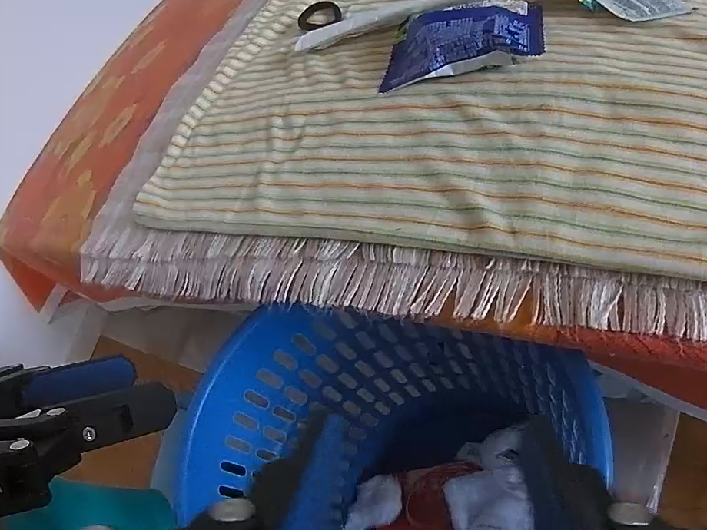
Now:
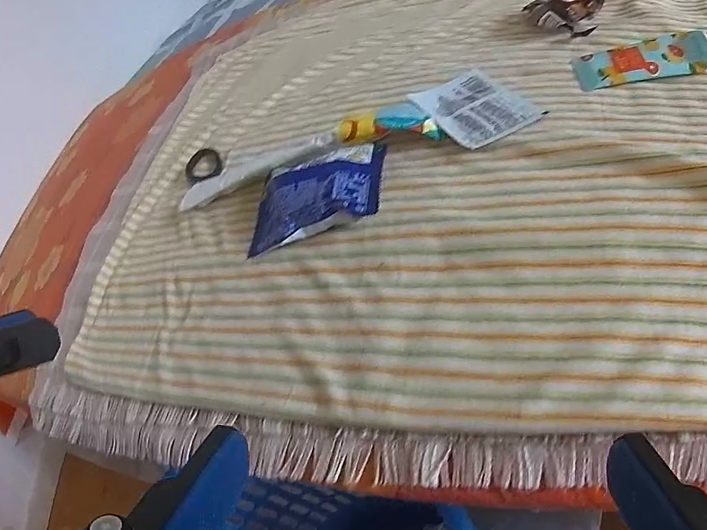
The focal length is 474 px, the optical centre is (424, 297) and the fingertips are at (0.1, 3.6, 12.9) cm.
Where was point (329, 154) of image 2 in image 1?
[483, 2]
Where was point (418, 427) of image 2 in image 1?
[590, 261]
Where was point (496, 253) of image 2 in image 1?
[662, 111]
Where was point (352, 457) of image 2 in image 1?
[505, 292]
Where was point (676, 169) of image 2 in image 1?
out of view
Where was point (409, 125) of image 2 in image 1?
out of view
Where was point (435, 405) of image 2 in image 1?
[610, 241]
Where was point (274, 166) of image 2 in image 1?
[415, 10]
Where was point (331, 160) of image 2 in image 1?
[487, 5]
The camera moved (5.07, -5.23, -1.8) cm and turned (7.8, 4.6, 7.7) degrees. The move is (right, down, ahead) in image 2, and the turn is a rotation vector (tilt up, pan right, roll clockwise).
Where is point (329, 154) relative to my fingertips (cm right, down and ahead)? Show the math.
Same point in image 1: (483, 2)
Lens distortion: too large to triangulate
Depth ≈ 27.4 cm
Right of the camera ≈ -5.7 cm
Down from the camera ≈ -8.7 cm
Offset = (right, down, depth) − fingertips = (-5.7, -8.7, 27.4) − (0.1, 3.6, 12.9) = (-5.8, -12.3, 14.5) cm
Would closing now pinch that exact spot? no
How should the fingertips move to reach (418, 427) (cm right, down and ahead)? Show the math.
Same point in image 1: (590, 261)
Lens distortion: small
Without the rotation = (590, 261) rotated by (-7.8, -4.6, -7.7) degrees = (546, 307)
Parallax in x = 546 − 418 = 128 px
Pixels from centre = 546 − 424 = 122 px
Depth = (focal length × move right − pixels from centre × move ahead) / parallax = (474 × 5.07 − 122 × (-1.8)) / 128 = (2403.18 − (-219.6)) / 128 = 2622.78 / 128 = 20.5 cm
Right of the camera ≈ -0.3 cm
Down from the camera ≈ 5.8 cm
Offset = (right, down, depth) − fingertips = (-0.3, 5.8, 20.5) − (0.1, 3.6, 12.9) = (-0.4, 2.2, 7.6) cm
Would closing now pinch that exact spot? no
